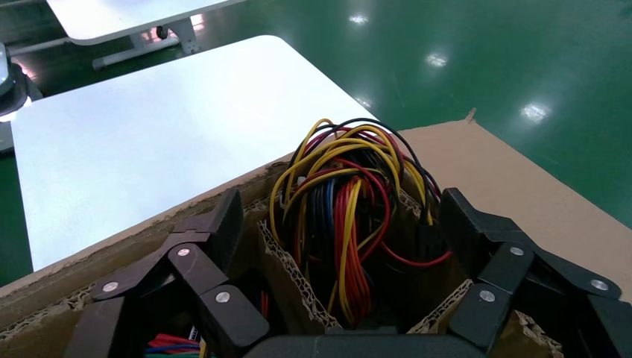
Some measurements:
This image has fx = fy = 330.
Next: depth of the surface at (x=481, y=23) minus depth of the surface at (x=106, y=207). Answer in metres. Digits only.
1.763
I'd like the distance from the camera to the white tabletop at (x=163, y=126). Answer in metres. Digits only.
0.606
